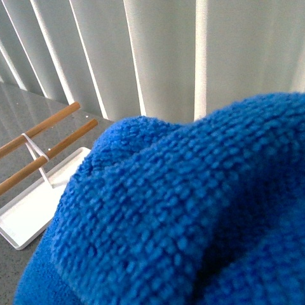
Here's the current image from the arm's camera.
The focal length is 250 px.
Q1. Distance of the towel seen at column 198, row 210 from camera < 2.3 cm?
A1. nope

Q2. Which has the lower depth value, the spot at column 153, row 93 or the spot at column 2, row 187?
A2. spot at column 2, row 187

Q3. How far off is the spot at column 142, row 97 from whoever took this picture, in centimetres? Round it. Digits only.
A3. 59

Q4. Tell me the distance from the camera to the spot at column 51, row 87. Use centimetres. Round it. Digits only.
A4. 79

